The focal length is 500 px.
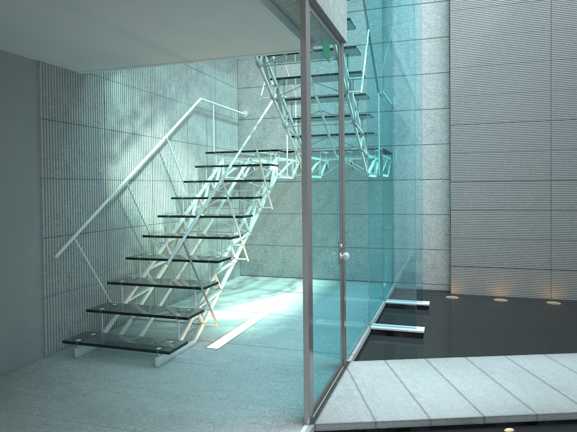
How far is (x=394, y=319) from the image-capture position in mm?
4023

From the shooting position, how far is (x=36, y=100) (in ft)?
11.0

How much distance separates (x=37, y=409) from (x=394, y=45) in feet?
11.3

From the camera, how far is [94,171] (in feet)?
12.7

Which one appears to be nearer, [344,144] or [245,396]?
[245,396]

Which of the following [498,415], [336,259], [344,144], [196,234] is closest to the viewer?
[498,415]

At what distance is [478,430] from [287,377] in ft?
3.55

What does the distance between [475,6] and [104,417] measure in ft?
17.0

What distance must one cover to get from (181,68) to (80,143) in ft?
5.67

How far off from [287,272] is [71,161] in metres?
3.31

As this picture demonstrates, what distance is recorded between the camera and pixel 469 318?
4.50 m

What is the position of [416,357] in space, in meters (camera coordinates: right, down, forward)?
(0.89, 1.11, 3.48)

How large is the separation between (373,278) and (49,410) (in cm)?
248

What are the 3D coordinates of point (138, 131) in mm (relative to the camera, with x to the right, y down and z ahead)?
(-1319, -590, 4402)

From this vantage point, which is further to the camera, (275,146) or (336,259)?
(275,146)

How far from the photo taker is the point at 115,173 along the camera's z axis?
13.4 ft

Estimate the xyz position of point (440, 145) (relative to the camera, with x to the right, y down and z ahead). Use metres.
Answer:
(1.73, -0.61, 5.69)

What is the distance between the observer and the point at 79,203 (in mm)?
3709

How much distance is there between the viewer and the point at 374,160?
4.04 meters

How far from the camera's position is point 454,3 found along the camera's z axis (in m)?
5.43

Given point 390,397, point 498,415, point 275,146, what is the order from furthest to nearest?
point 275,146 → point 390,397 → point 498,415

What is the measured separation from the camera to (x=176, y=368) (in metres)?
3.15

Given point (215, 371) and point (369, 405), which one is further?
point (215, 371)
